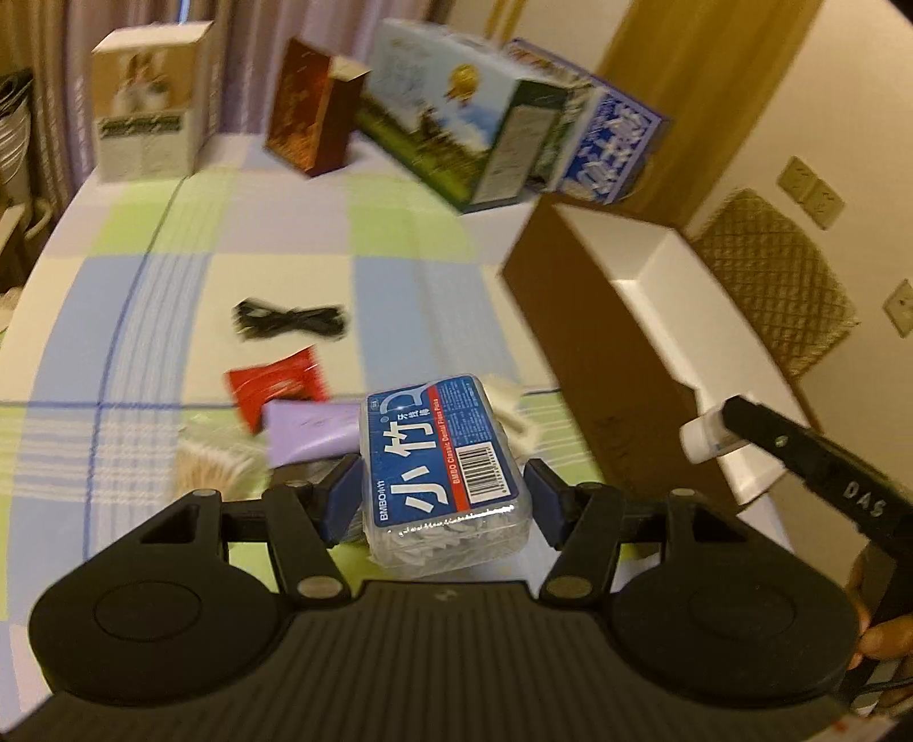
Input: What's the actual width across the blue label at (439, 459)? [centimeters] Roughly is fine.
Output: About 4 cm.
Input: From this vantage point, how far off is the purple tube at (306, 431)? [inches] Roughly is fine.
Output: About 10 in.
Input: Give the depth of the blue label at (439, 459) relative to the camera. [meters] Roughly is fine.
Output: About 0.14 m.
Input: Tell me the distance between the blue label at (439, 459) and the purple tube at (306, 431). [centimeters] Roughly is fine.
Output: About 15 cm.
